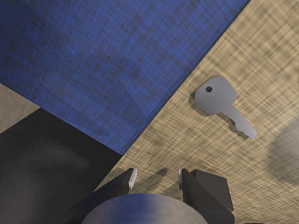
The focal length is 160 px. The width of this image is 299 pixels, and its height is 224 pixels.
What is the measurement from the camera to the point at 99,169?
0.49 m

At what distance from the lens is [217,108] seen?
95 mm

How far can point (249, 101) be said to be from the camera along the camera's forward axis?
3.58 inches

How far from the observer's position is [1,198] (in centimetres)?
34.3

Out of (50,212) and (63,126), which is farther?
(63,126)

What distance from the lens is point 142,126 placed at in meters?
0.12

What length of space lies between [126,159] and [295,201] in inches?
6.67

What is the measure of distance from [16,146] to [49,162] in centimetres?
7.9

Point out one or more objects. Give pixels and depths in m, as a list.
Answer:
- key [222,102]: 0.092 m

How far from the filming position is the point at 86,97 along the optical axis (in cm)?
11.9

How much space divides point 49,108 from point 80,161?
1.265ft

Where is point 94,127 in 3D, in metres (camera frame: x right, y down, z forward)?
(-0.043, 0.013, 0.134)

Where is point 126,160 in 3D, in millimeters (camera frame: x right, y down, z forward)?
(-19, 44, 144)

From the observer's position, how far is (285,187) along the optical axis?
0.13 meters

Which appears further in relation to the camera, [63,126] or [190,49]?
[63,126]

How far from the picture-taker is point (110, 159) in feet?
1.73
